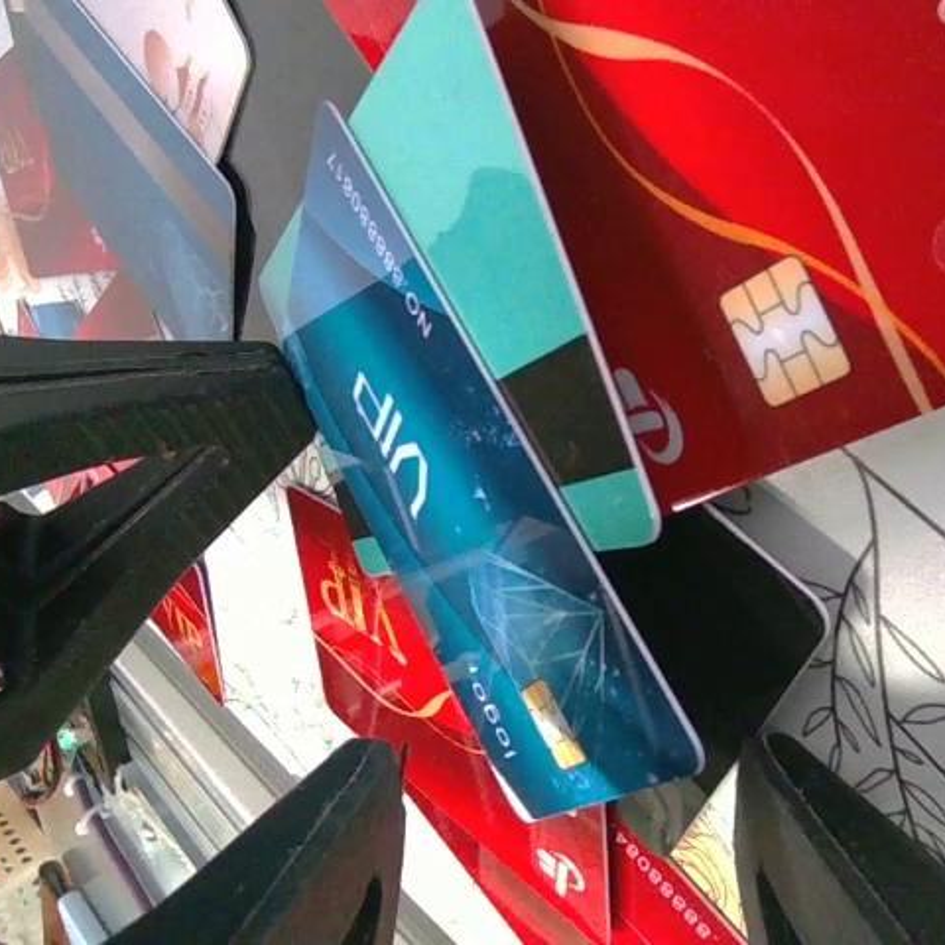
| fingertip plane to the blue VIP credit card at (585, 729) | 11 millimetres |
